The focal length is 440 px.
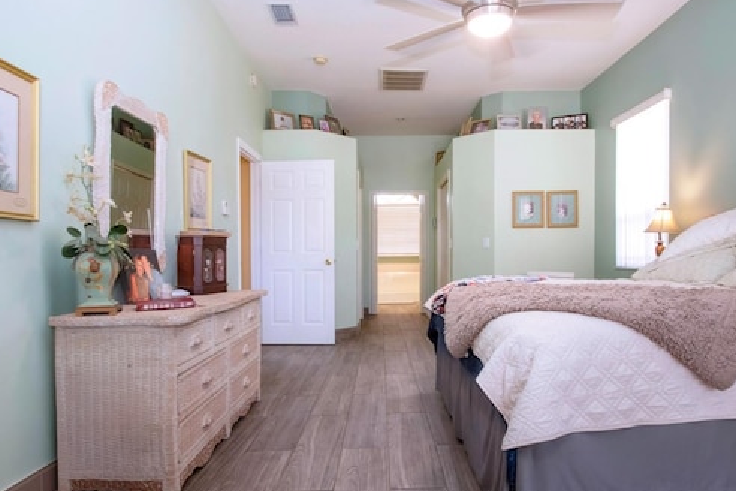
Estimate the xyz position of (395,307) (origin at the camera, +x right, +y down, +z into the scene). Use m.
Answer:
(0.48, 1.14, 8.13)

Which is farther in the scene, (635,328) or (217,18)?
(217,18)

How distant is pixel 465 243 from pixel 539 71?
207 cm

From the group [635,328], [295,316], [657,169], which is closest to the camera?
[635,328]

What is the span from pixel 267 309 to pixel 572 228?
3652 millimetres

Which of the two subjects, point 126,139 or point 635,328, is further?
point 126,139

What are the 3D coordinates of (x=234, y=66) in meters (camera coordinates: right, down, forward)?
(-1.23, -1.63, 3.92)

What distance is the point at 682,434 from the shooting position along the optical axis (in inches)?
60.3

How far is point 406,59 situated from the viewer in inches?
175

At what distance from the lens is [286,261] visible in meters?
4.95

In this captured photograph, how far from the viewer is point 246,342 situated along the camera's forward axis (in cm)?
268

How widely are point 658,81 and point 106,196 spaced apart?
4466 mm

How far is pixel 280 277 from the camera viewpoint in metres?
4.94

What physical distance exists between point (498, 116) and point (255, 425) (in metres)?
4.45

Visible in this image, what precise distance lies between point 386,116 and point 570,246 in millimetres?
3038

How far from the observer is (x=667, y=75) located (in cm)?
393

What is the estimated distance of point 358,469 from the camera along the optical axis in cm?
206

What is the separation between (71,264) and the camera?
1876 millimetres

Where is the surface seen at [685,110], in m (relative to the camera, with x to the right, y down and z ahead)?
(2.52, -1.08, 3.71)

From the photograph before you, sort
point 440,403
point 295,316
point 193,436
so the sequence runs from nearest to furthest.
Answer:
point 193,436 < point 440,403 < point 295,316

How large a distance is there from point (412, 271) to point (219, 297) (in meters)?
7.64

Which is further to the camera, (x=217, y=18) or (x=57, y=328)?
(x=217, y=18)

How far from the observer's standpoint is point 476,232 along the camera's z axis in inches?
214
